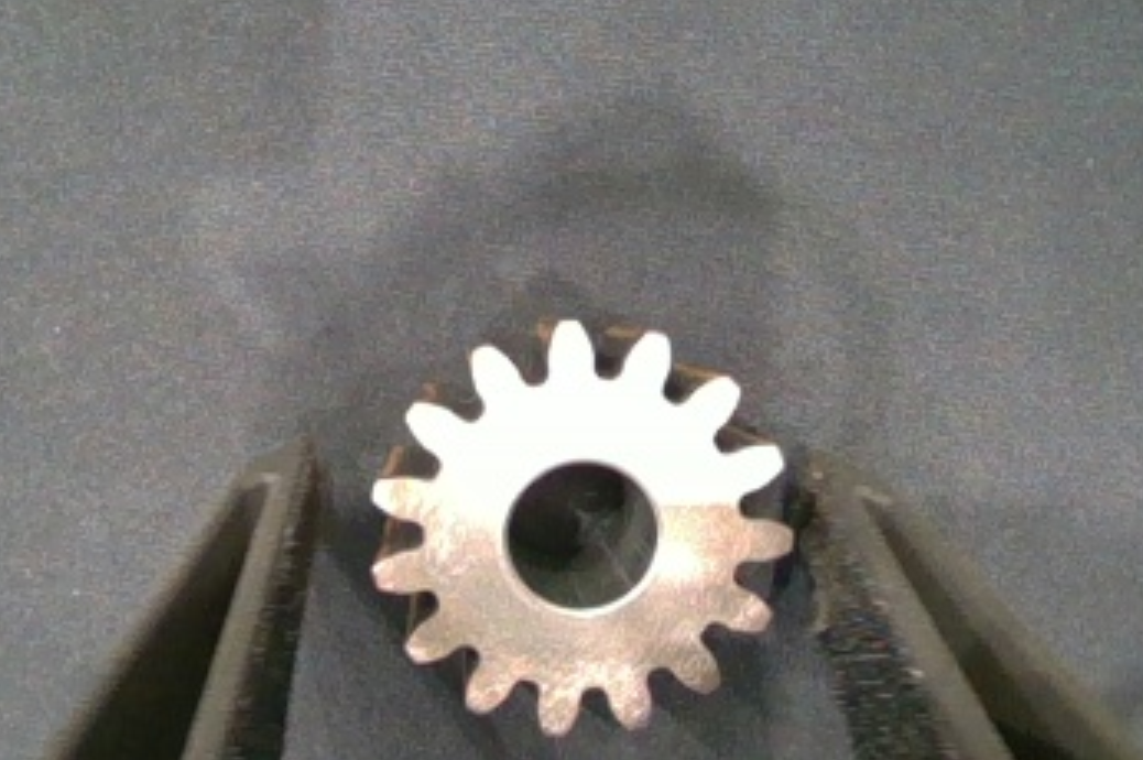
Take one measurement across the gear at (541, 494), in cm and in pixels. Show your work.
Actual size ~ 3.7 cm
Edges: (434, 405), (703, 629)
Apparent size = sqrt((703 - 434)**2 + (629 - 405)**2) = 350 px
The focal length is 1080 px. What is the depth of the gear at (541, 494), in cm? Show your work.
Distance = focal length * actual size / apparent size = 1080 * 3.7 / 350 = 11.4 cm
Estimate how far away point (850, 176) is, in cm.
12.0
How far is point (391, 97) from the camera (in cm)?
11.7
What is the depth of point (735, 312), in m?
0.123
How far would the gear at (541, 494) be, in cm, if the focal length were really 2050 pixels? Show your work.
Distance = focal length * actual size / apparent size = 2050 * 3.7 / 350 = 21.7 cm
